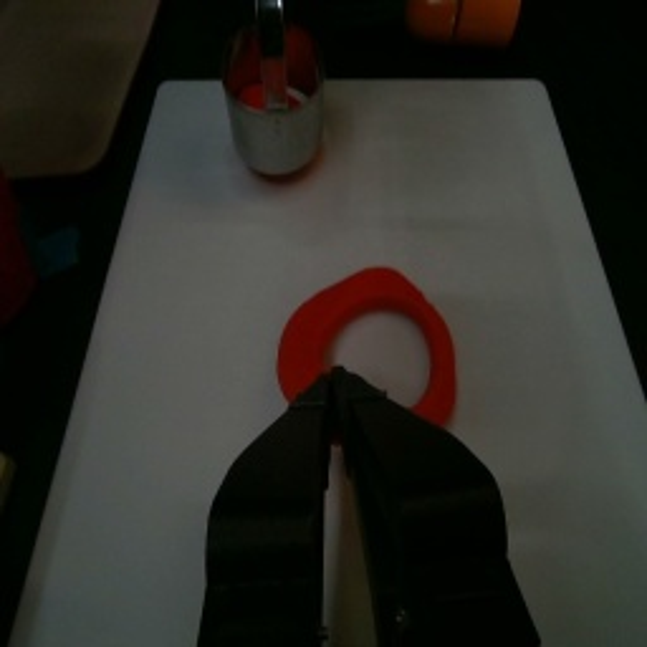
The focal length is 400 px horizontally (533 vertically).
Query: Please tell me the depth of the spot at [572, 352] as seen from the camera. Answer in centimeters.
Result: Approx. 20.7 centimeters
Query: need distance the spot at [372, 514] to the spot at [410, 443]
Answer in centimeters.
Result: Approx. 2.7 centimeters
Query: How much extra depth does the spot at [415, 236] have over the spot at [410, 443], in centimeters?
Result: Approx. 15.1 centimeters
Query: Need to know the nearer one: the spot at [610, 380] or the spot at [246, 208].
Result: The spot at [610, 380]
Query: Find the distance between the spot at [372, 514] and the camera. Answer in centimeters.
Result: Approx. 10.7 centimeters
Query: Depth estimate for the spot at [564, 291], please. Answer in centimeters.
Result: Approx. 22.2 centimeters
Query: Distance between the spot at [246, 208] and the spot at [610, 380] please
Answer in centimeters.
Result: Approx. 21.6 centimeters
